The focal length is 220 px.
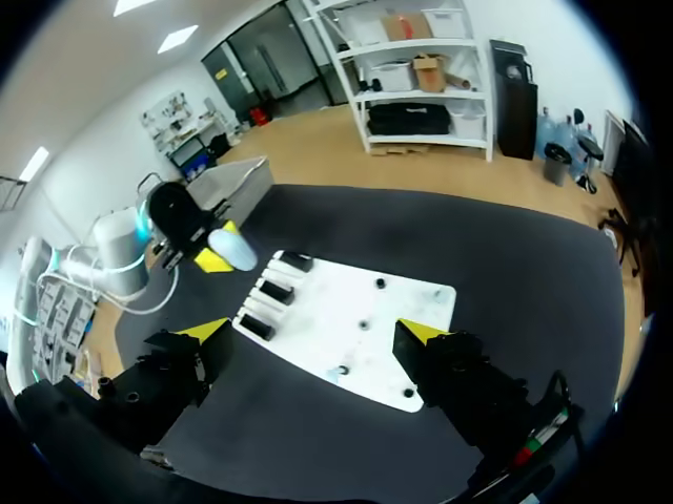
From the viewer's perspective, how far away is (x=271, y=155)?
2.719 meters

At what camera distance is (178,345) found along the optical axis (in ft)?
0.205

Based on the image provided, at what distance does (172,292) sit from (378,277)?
470 mm

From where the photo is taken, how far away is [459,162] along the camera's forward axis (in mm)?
1452

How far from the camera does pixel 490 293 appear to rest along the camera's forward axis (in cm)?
22.2

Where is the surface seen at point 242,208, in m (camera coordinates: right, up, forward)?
(-0.192, 0.089, 0.507)

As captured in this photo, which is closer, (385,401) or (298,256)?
(385,401)

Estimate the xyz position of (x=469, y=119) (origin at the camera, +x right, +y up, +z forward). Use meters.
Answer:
(1.137, 0.977, 1.234)

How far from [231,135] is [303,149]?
7.982 ft

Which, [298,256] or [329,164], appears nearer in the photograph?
[298,256]

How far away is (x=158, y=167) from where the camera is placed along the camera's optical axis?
2.985 meters

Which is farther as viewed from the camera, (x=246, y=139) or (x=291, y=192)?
(x=246, y=139)

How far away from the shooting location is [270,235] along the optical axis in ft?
1.455

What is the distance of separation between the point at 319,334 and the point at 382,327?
0.267 feet

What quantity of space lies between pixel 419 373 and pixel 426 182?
1635 mm

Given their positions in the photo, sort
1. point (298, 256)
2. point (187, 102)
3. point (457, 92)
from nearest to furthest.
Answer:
point (298, 256), point (457, 92), point (187, 102)

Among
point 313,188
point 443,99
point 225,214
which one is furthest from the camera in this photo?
point 443,99

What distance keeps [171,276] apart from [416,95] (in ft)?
5.812

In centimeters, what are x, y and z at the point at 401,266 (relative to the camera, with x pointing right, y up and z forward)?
(11.1, -2.9, 29.9)

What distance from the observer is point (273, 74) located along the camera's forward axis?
310.4 cm

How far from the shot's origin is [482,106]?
1.196 metres

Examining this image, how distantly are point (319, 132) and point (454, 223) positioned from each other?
280.5 centimetres

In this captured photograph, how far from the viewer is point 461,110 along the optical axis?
130.2 cm
